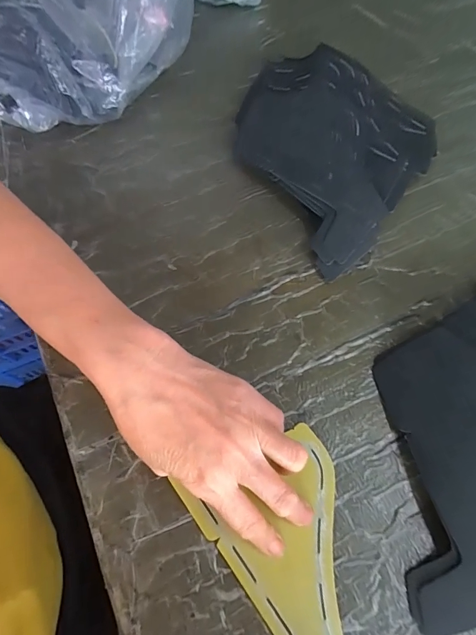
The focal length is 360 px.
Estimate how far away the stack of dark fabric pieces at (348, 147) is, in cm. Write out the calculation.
Opposite edges: (247, 92), (395, 208)
Real size ≈ 19.4 cm
Apparent size = √((395 − 247)² + (208 − 92)²) = 188 px
Distance from the camera = focal length × real size / apparent size = 360 × 19.4 / 188 = 37.1 cm
